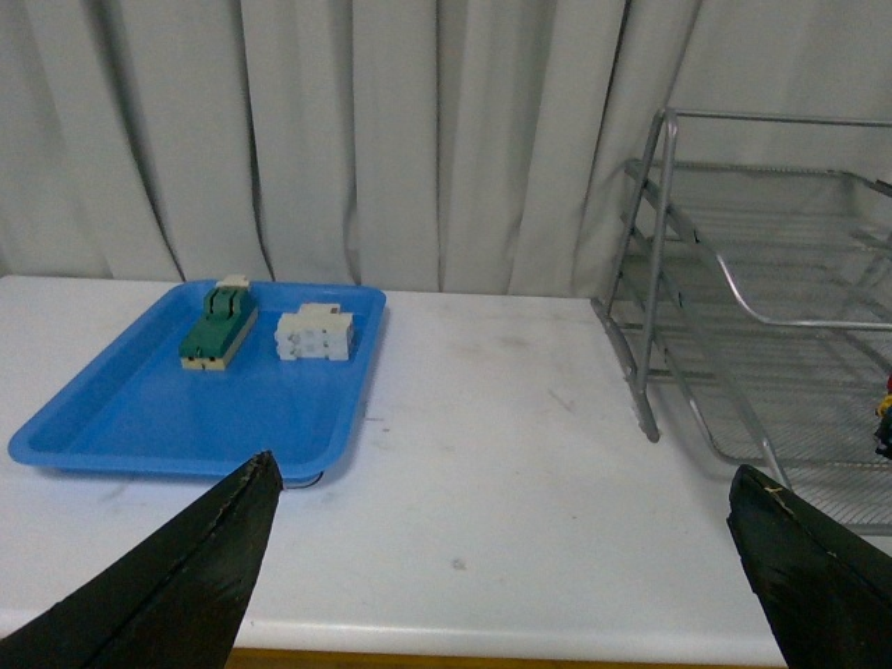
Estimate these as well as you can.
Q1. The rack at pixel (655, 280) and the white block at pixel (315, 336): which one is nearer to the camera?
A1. the rack

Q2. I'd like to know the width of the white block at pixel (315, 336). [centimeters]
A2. 7.9 centimeters

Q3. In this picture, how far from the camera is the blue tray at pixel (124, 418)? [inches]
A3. 20.0 inches

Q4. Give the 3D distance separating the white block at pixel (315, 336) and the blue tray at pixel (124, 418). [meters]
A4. 0.190 meters

